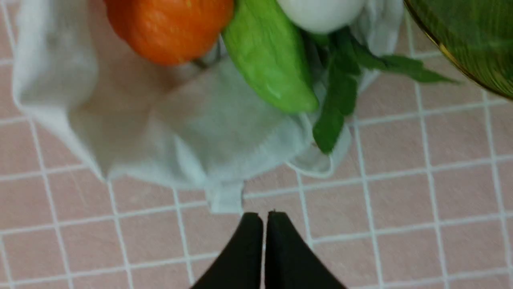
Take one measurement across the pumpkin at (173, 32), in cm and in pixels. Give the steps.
True span ≈ 5.7 cm
Endpoints: (116, 32), (219, 32)
Apparent span = 219 - 116 = 103 px
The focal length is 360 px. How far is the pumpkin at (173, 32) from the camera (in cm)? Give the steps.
Distance from the camera = focal length · true span / apparent span = 360 · 5.7 / 103 = 19.9 cm
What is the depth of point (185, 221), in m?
0.271
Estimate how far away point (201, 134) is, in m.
0.212
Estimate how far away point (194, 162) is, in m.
0.195
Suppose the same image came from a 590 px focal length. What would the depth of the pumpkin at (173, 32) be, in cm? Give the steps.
Distance from the camera = focal length · true span / apparent span = 590 · 5.7 / 103 = 32.7 cm
